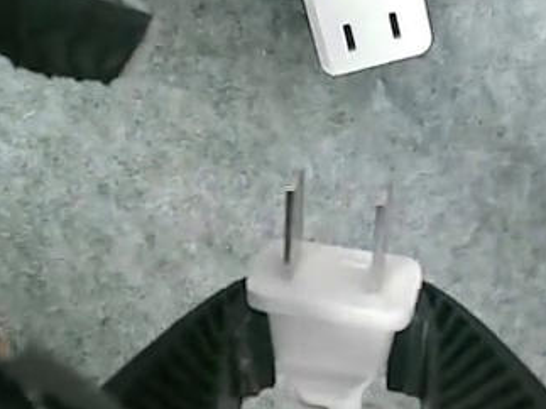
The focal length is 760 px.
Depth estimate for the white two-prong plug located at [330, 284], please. 13 cm.
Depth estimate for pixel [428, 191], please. 23 cm.
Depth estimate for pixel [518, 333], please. 25 cm.
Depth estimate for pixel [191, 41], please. 22 cm.
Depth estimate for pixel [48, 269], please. 25 cm.
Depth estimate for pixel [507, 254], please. 24 cm.
